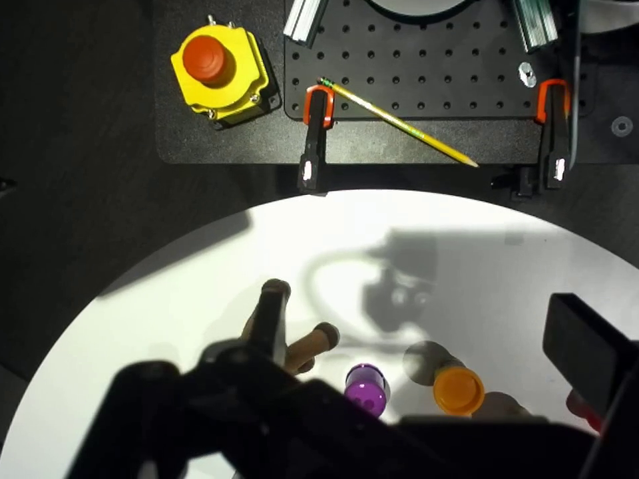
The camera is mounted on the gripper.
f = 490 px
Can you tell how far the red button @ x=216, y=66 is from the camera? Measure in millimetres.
approximately 439 mm

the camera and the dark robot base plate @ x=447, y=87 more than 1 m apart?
no

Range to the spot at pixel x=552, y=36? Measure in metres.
approximately 0.467 m

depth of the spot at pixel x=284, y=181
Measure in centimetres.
approximately 132.1 cm

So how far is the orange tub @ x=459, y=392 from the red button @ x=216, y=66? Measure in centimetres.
approximately 39.4 cm

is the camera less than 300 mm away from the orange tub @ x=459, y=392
no

